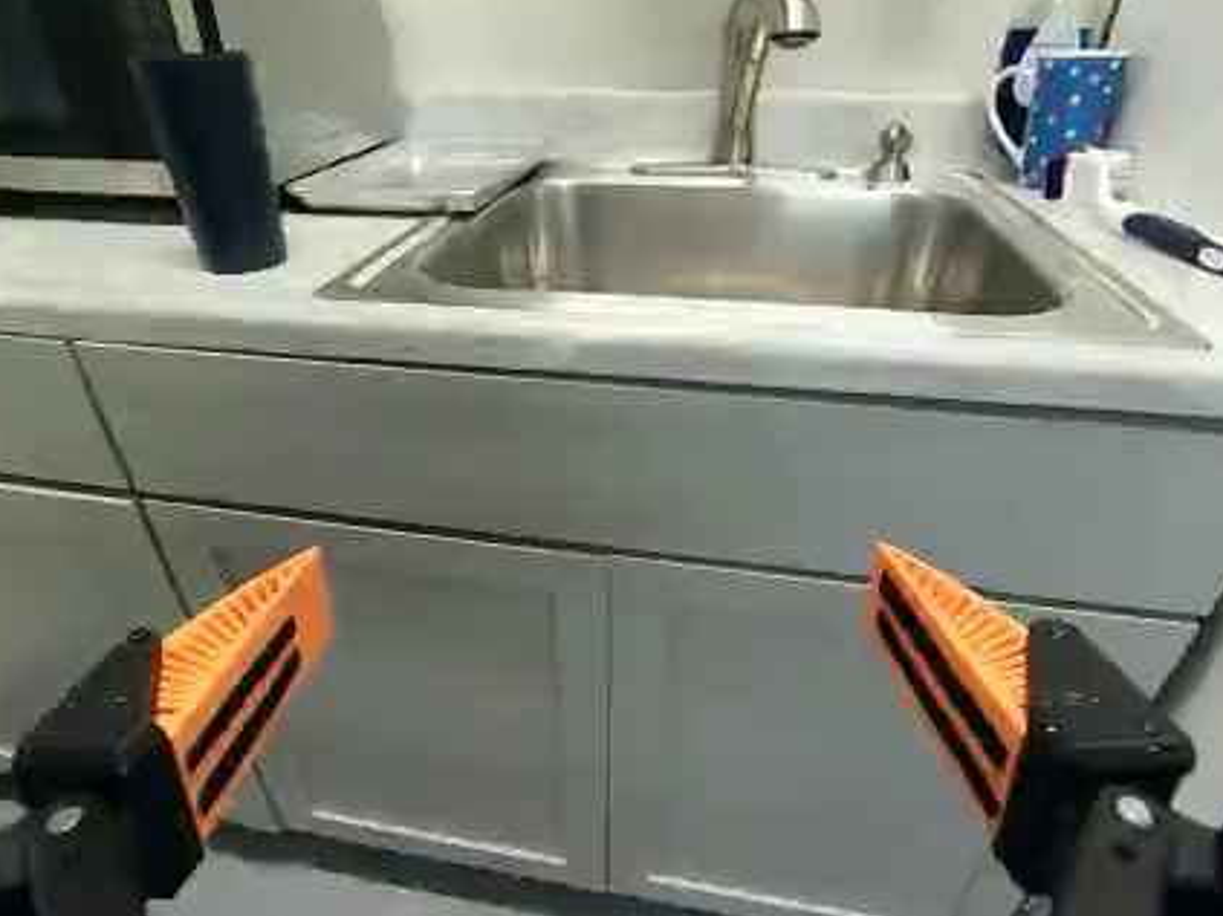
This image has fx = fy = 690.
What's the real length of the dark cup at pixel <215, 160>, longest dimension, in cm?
Probably 16.8 centimeters.
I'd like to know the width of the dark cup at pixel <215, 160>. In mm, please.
The dark cup at pixel <215, 160>: about 77 millimeters.
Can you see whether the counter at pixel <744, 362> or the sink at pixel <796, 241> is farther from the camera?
Farther: the sink
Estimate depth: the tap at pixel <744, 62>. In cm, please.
About 78.9 centimeters from the camera.
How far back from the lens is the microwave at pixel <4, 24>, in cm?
Close to 63.3 centimeters.
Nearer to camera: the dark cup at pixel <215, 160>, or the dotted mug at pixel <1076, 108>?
It looks like the dark cup is nearer.
